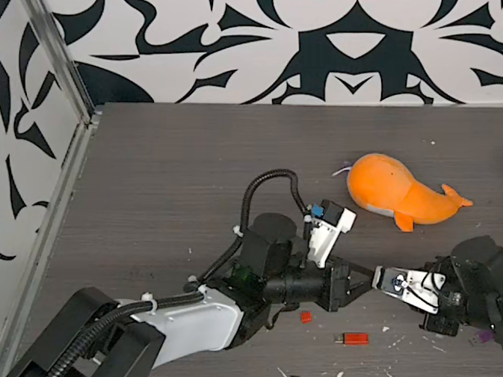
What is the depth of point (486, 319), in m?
0.658
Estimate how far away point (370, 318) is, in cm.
93.1
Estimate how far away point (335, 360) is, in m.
0.889
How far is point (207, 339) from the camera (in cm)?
61.8
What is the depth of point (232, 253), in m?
0.722
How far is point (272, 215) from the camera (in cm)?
74.5
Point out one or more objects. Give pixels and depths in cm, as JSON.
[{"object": "orange plush whale", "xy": [381, 182], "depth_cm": 102.1}]
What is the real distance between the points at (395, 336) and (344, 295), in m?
0.175
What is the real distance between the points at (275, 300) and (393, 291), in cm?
15.9
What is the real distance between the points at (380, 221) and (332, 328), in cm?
20.9
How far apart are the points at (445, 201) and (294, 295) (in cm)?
40.2
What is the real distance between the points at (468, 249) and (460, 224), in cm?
38.1
